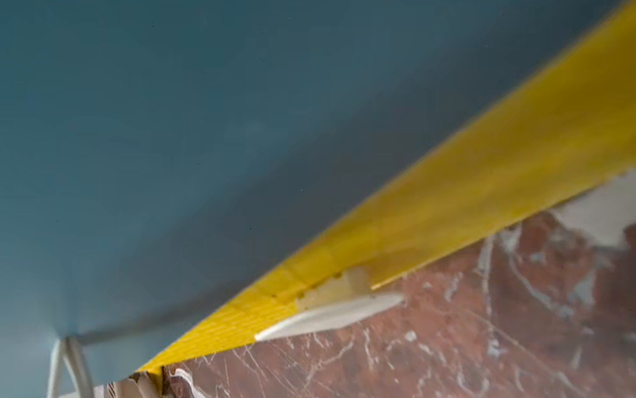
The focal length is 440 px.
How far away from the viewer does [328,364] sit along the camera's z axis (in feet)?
0.64

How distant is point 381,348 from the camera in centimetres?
17.3

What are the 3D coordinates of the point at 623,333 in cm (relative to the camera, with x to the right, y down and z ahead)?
(6.5, 2.9, 12.2)

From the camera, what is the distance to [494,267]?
0.14 m

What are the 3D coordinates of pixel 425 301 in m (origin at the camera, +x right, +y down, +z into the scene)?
(0.032, 0.032, 0.159)

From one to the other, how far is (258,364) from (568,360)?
5.77 inches

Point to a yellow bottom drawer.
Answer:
(531, 111)

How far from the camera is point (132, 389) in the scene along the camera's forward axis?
13.91 inches

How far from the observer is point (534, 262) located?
0.442 ft

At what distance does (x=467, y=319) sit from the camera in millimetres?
148

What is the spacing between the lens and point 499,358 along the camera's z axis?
0.14 m

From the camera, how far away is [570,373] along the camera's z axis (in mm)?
130
